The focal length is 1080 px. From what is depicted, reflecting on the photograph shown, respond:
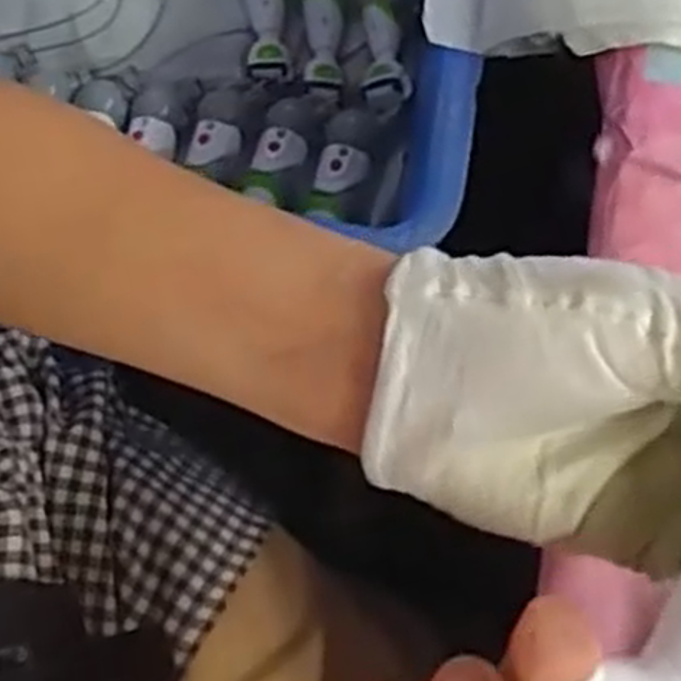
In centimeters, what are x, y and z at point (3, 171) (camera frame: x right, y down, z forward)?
(-10.5, -5.3, 32.8)

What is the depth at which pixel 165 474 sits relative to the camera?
0.52 m

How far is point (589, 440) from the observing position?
0.27 m

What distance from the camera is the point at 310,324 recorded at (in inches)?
11.24

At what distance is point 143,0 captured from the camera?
2.305 feet

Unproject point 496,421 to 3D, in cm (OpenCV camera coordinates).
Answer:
(3.7, 1.8, 26.2)

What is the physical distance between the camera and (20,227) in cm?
33.1

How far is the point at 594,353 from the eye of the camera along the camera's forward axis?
0.817ft

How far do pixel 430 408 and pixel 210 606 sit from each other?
253 millimetres

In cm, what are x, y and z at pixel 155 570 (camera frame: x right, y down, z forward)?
(-8.2, 9.9, 49.0)

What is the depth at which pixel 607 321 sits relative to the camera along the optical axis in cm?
24.7

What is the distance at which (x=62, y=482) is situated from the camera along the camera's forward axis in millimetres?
494

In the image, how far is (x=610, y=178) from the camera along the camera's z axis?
1.302 feet
